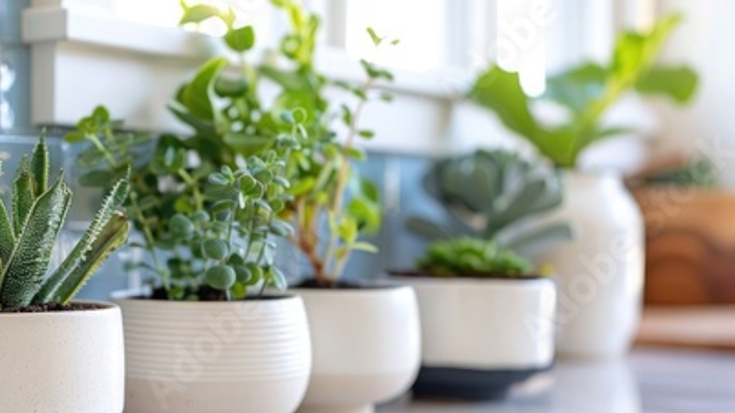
Query: I need the width of the green trailing plant at (196, 209). In feet, please.
Result: 0.5ft
Query: Jaw opening for the ceramic pot with black base at (483, 335)? In feet, please.
Result: 0.3ft
Query: Which is the more faraway one, the potted plant at (205, 293) or the ceramic pot with black base at (483, 335)?
Result: The ceramic pot with black base
